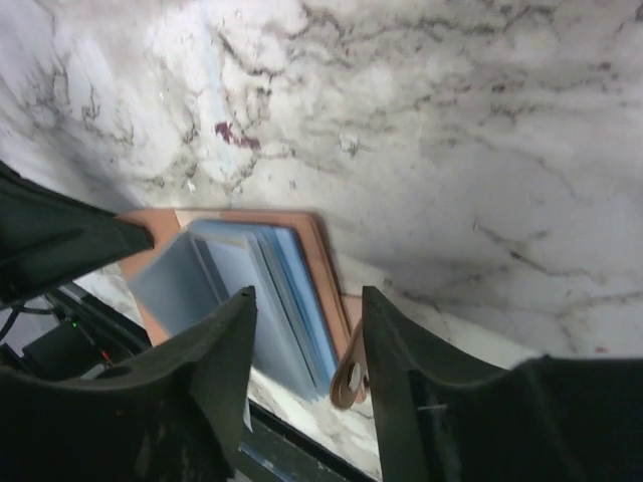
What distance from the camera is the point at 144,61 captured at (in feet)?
0.57

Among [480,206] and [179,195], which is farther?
[179,195]

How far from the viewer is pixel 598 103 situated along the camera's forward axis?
90 mm

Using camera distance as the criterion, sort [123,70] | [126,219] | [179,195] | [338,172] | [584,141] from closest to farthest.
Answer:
[584,141] → [338,172] → [123,70] → [179,195] → [126,219]

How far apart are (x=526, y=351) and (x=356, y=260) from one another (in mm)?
69

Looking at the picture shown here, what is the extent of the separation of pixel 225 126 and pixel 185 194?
58 millimetres

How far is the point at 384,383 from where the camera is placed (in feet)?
0.32

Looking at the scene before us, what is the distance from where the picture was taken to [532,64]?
0.09 metres

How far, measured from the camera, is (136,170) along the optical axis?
0.736 ft

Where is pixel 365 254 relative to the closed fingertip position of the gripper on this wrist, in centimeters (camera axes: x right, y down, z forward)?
(2.2, -1.5, 0.6)

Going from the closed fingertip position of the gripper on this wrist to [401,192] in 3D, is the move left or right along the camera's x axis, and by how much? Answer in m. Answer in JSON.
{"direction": "right", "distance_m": 0.031}

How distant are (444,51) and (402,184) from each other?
0.04 meters

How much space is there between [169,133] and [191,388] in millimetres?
148

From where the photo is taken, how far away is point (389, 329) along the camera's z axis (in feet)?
0.32

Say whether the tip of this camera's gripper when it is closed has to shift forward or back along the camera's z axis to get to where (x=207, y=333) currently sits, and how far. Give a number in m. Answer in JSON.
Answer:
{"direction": "back", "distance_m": 0.051}

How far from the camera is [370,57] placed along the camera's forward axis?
0.12 metres

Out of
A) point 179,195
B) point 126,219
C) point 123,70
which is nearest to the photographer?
point 123,70

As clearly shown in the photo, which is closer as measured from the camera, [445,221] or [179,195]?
[445,221]

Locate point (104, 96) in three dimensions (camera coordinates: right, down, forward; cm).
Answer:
(-11.6, -7.8, 20.6)

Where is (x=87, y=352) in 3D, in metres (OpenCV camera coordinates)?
(-0.265, 0.122, 0.436)

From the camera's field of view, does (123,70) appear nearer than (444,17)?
No

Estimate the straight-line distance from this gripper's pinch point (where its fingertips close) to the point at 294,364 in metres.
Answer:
0.06

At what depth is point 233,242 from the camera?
0.558ft

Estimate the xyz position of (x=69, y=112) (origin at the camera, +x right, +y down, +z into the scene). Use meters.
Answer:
(-0.155, -0.080, 0.236)

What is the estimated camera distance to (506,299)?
0.13 metres

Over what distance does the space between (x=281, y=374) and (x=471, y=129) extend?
0.504ft
